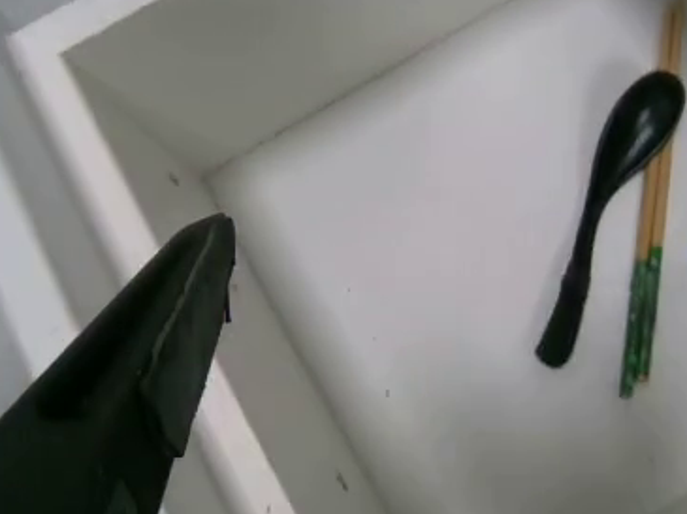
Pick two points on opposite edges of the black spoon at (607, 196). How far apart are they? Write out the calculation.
Actual size ≈ 16.7 cm
Edge pixels: (537, 349), (665, 72)
Apparent size = √((665 − 537)² + (349 − 72)²) = 305 px
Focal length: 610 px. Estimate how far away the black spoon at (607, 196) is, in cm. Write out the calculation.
Depth = focal length × actual size / apparent size = 610 × 16.7 / 305 = 33.4 cm
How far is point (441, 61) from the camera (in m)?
0.381
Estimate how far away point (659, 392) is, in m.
0.339
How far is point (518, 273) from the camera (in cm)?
36.2
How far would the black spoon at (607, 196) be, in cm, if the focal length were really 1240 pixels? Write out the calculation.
Depth = focal length × actual size / apparent size = 1240 × 16.7 / 305 = 67.9 cm
